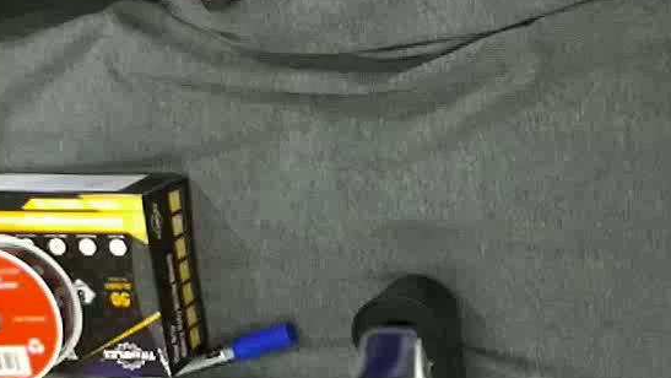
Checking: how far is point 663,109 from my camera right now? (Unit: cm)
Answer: 55.9
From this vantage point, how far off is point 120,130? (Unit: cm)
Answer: 66.9
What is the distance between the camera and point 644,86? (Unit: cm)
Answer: 55.9
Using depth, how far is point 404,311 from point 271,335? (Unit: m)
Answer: 0.135
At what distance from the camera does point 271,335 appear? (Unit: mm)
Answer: 669
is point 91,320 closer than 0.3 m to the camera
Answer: No.
